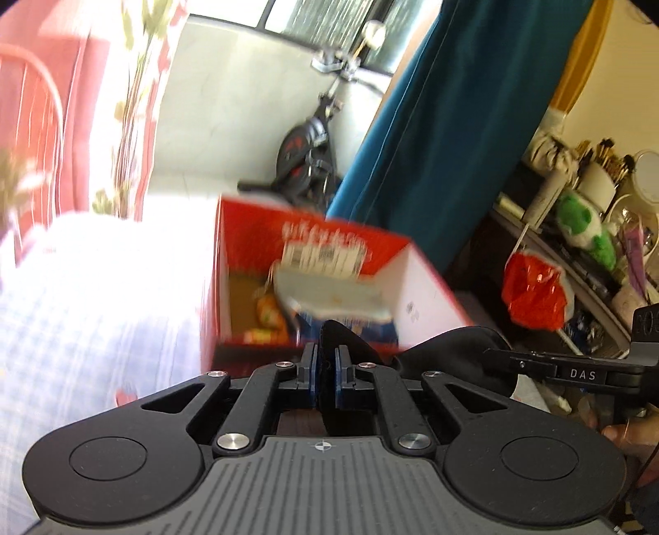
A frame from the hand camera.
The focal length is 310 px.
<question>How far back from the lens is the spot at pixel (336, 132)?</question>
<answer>1.584m.</answer>
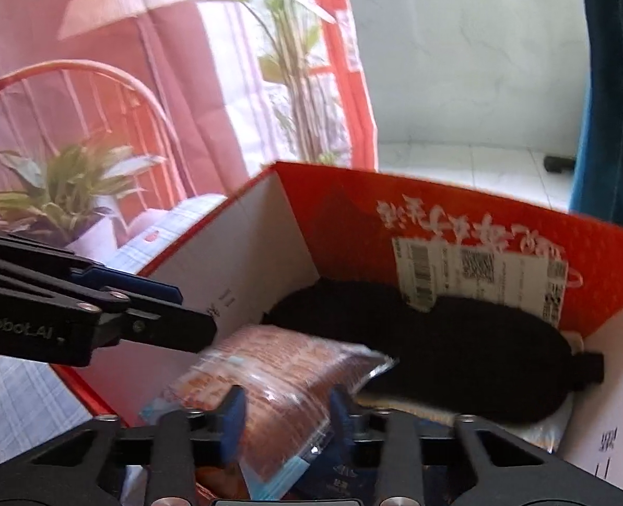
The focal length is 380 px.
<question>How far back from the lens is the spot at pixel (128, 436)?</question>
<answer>0.076m.</answer>
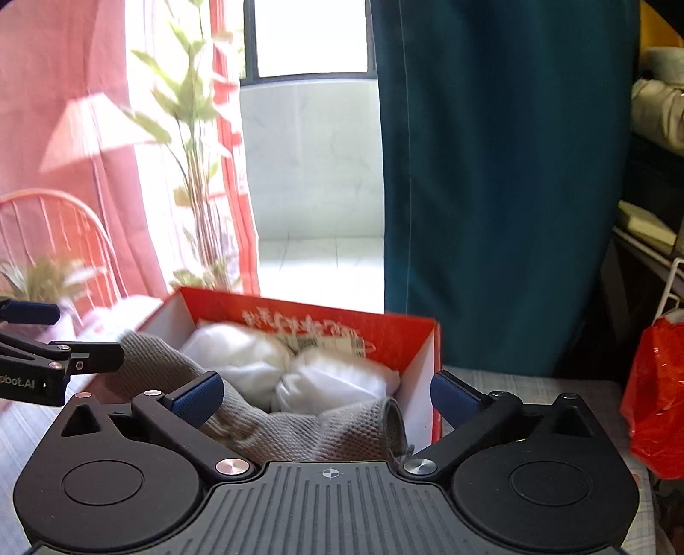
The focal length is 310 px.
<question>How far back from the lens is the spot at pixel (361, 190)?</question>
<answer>1.858m.</answer>
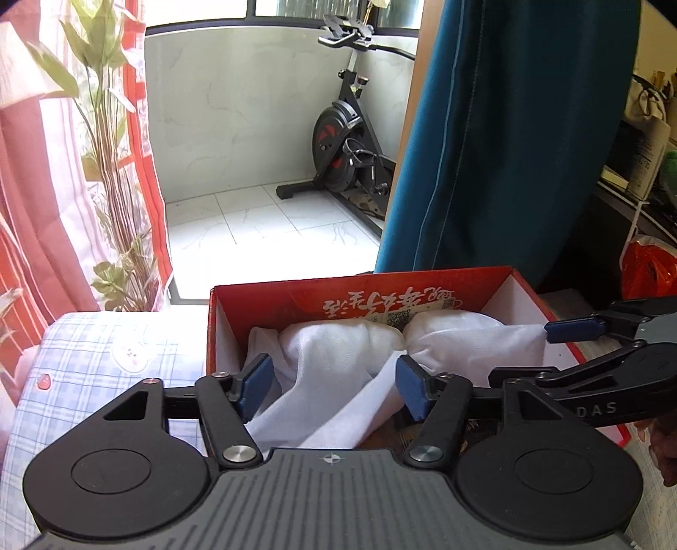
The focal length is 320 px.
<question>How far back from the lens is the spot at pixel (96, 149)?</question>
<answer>0.417m.</answer>
